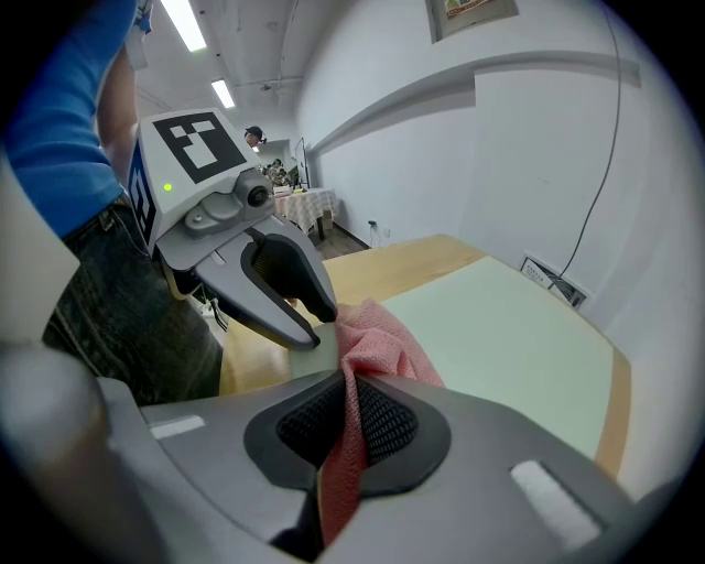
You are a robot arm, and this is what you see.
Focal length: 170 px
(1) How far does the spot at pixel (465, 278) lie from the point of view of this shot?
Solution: ~19.6 cm
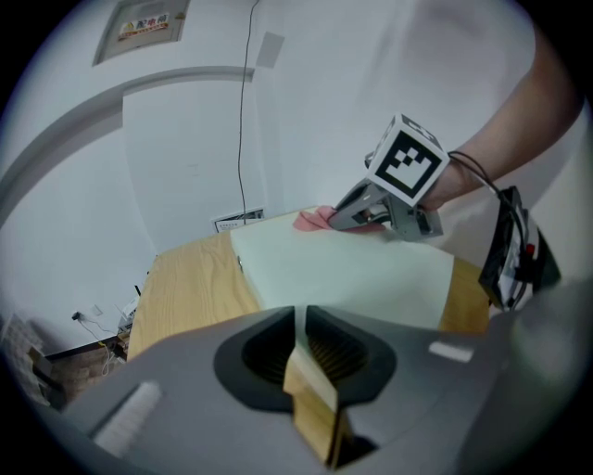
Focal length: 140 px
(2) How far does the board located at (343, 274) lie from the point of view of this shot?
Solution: ~15.0 cm
